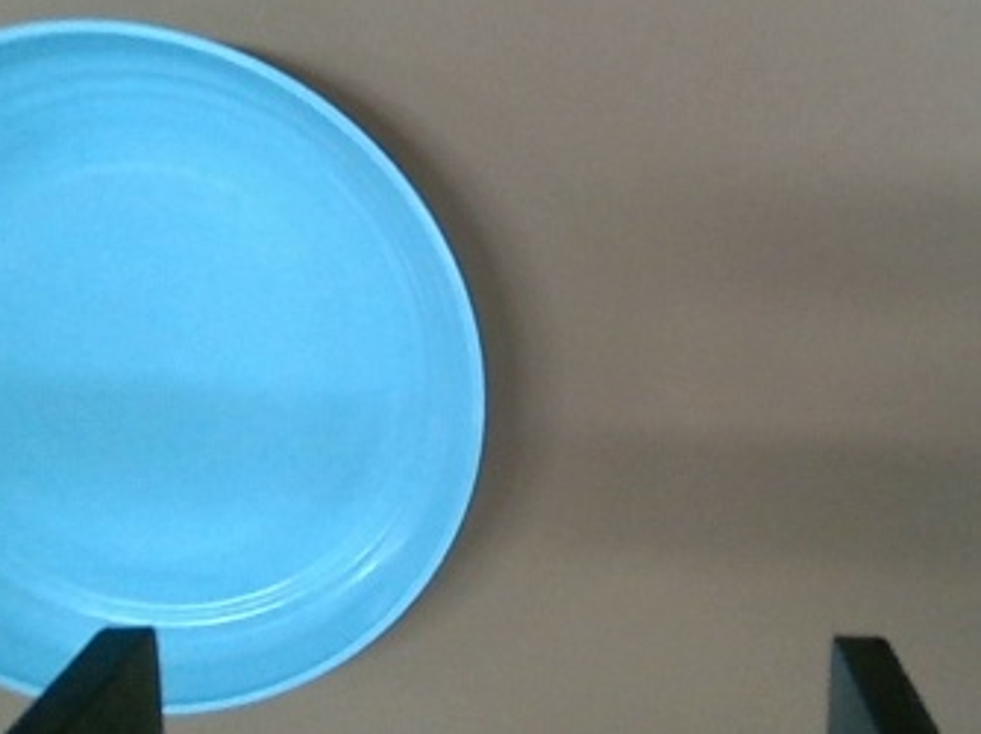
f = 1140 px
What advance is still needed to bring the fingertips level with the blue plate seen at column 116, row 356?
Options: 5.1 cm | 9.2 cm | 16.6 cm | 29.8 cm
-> 16.6 cm
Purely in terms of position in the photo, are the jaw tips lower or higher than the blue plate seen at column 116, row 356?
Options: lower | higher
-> lower
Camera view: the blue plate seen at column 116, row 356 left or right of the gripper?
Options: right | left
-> left
